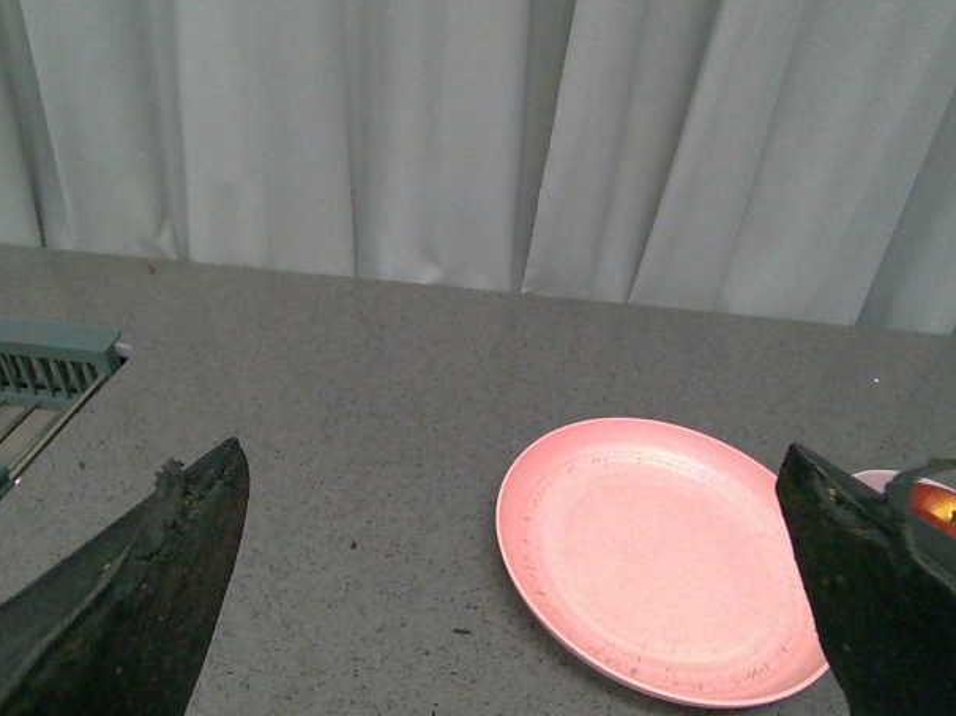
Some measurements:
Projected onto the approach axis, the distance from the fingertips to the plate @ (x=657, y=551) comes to 22.4cm.
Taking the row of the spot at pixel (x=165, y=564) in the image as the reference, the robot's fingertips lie above it.
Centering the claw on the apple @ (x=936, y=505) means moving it 29.9cm to the right and 21.9cm down.
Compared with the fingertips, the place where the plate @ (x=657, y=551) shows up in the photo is lower.
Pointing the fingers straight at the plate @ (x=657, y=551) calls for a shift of 13.2cm to the right and 27.0cm down.
